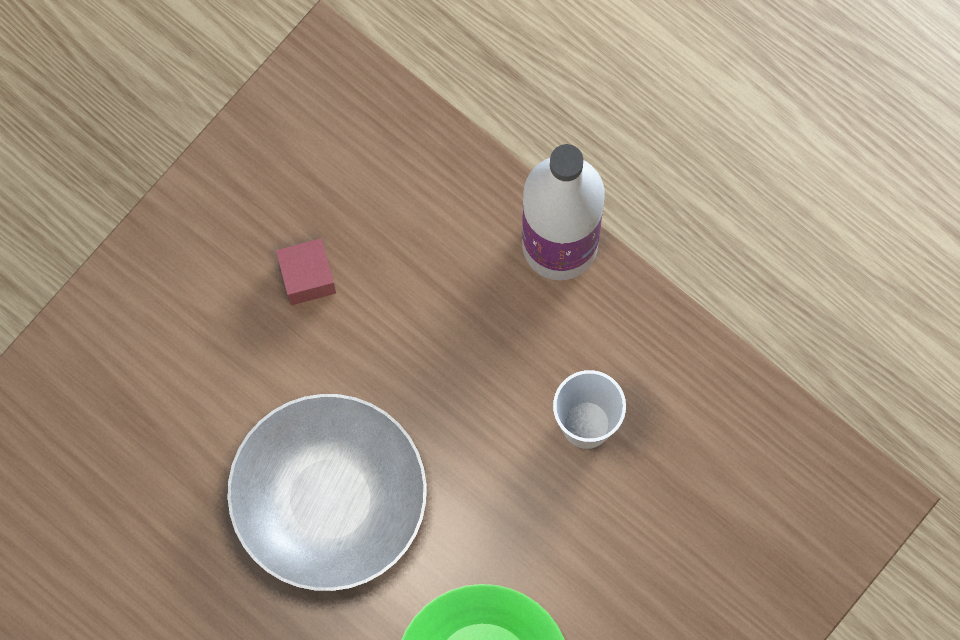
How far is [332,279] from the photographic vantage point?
8.771 ft

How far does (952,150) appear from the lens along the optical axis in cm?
349.0

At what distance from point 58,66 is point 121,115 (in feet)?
0.349

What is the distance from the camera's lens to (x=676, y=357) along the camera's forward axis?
2701 mm

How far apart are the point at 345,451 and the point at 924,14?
1.225 metres

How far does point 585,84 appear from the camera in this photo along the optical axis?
351.4cm

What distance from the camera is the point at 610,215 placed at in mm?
3475

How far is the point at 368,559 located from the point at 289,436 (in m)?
0.144

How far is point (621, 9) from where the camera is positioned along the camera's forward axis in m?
3.535

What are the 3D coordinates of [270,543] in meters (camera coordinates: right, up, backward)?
(-0.203, -0.217, -2.645)

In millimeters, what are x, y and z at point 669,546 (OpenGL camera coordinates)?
(185, -221, -2660)

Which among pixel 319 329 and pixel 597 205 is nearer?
pixel 597 205

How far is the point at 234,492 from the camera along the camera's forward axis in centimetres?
263.2

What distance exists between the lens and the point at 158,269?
2725mm

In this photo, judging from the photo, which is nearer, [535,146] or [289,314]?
[289,314]

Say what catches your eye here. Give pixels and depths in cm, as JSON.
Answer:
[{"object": "cup", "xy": [589, 408], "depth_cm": 268.6}, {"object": "block", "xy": [306, 271], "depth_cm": 267.5}]

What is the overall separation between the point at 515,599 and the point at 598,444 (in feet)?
0.559

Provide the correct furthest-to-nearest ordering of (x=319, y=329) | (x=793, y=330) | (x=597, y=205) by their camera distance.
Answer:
(x=793, y=330)
(x=319, y=329)
(x=597, y=205)
